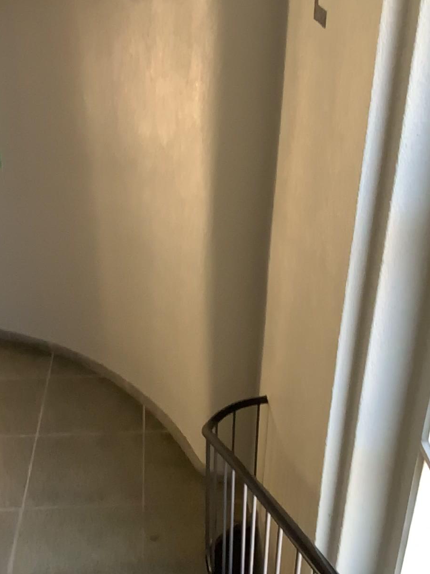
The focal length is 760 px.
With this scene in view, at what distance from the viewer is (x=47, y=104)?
5.00 metres

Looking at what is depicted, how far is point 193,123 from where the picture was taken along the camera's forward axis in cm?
384

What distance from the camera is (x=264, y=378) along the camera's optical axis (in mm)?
3589

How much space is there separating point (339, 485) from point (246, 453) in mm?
1338

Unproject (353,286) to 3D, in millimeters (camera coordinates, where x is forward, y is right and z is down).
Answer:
(2369, 422, 0)

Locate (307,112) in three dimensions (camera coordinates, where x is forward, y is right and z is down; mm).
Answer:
(3138, 367, -698)

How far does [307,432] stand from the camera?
3283 millimetres

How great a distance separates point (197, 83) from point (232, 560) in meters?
2.23

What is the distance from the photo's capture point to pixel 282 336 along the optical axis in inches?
135

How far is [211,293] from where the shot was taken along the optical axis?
4.01 metres

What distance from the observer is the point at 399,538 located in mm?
2609

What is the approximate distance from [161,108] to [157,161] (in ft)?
1.02

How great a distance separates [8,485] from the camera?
457 cm

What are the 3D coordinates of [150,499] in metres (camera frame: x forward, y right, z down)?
(4.47, -0.38, 1.27)

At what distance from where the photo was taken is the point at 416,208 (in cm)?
215
